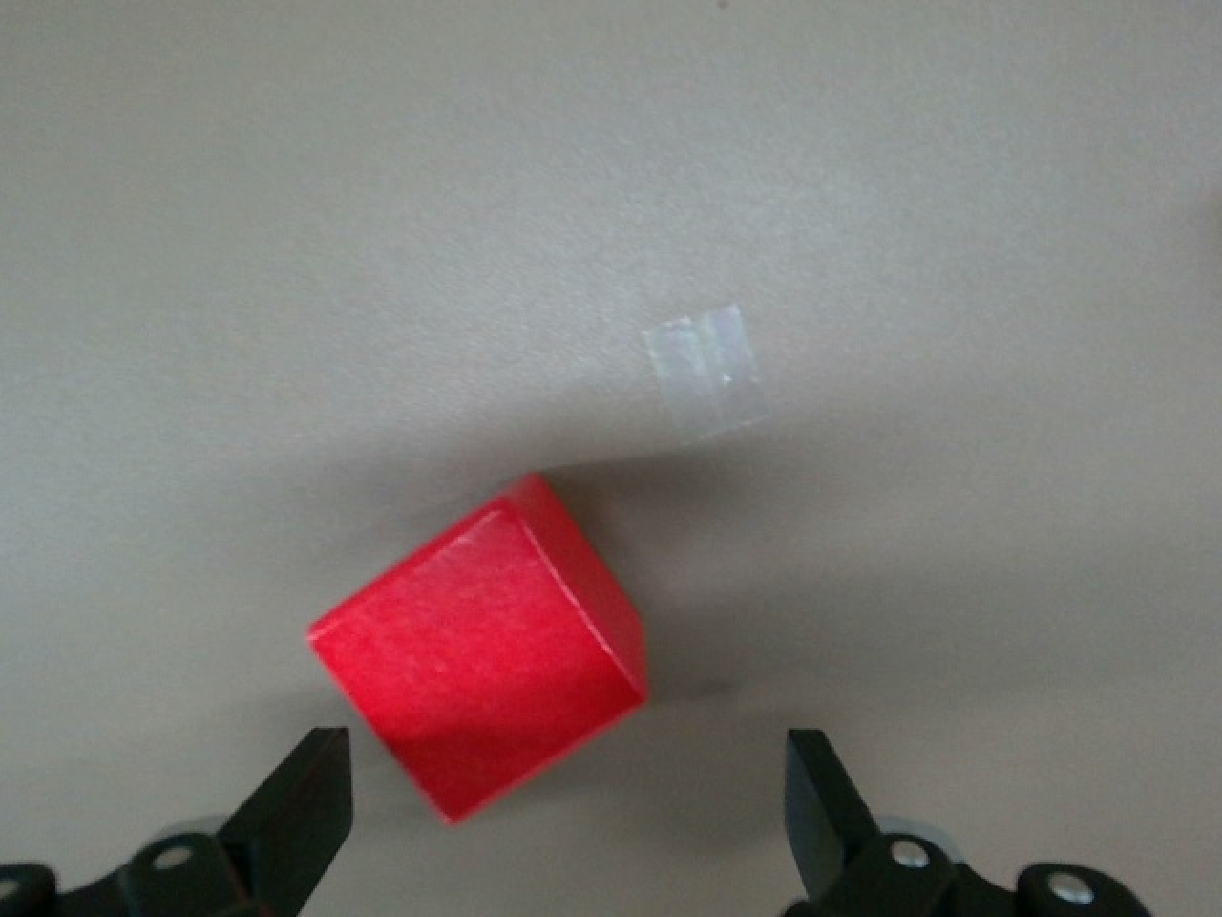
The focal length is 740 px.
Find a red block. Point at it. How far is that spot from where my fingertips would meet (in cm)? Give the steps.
Where the fingertips would meet: at (570, 746), depth ≈ 16.4 cm
Red block: at (493, 648), depth ≈ 13.9 cm
Ahead = object depth - fingertip depth = 13.9 - 16.4 = -2.5 cm
Right of the fingertips ≈ -1.3 cm
Down from the fingertips ≈ -2.8 cm
Straight-line distance = √(ahead² + right² + down²) = √((-2.5)² + (-1.3)² + (-2.8)²) = 4.0 cm
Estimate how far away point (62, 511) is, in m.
0.19
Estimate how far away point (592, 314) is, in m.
0.18
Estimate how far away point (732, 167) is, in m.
0.18
